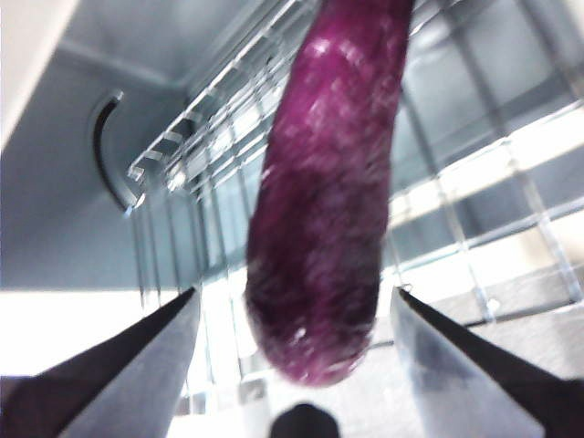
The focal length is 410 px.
[request] Give me the fingertip distance to the eggplant at x=332, y=196. Answer in cm.
[reply] 3.8
